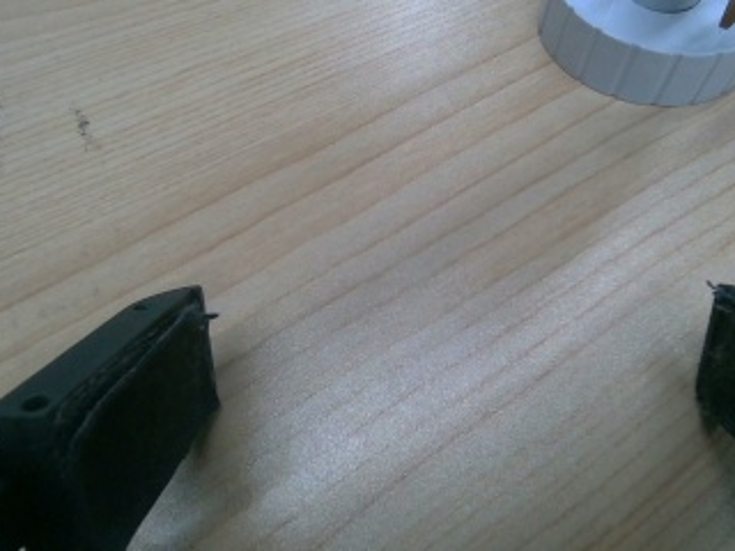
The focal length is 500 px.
In terms of depth, which comes first from the camera: the point at (83,70) or the point at (481,331)?
Answer: The point at (481,331).
Of the two, the point at (336,72) and the point at (292,329), which is closest to the camera?
Answer: The point at (292,329).
What's the z-distance of the point at (701,143) from the camera?
Answer: 0.118 m.
Does the gap between the lens and the point at (621,441) exceed 0.05 m? Write 1 for yes and 0 for no.
Answer: 1
How much is the distance from the point at (701,143) to the point at (481,331)?
Answer: 0.076 m.
How far from the camera would you say the point at (540,446) is?
Answer: 0.090 m.
